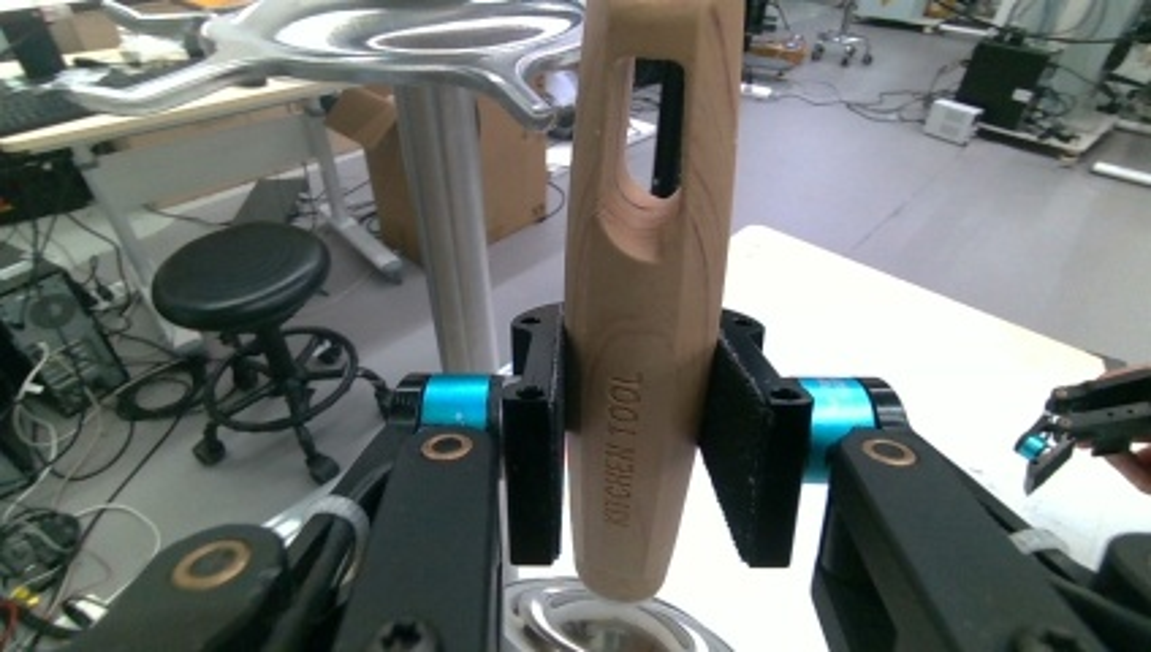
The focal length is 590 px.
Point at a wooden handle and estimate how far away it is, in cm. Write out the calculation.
Pixel: (644, 240)
Opposite edges: (566, 292), (720, 303)
Span in the image = √((720 - 566)² + (303 - 292)²) = 154 px
Actual span ≈ 2.3 cm
Depth = focal length × actual span / span in the image = 590 × 2.3 / 154 = 8.8 cm
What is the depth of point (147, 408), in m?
1.41
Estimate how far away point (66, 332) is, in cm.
133.2
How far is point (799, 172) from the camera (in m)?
2.54
